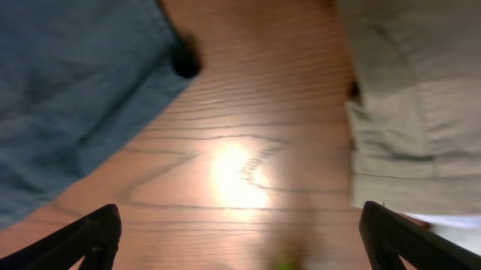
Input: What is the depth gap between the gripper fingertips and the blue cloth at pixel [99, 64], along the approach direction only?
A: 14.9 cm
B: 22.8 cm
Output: A: 14.9 cm
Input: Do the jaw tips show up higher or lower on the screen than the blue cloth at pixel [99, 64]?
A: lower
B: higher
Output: A: lower
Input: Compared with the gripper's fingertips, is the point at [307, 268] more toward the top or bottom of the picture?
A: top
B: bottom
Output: B: bottom
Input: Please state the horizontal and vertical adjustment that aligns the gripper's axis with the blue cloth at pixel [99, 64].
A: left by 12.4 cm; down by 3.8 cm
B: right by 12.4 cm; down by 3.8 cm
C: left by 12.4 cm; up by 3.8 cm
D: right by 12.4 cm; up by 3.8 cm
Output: C: left by 12.4 cm; up by 3.8 cm
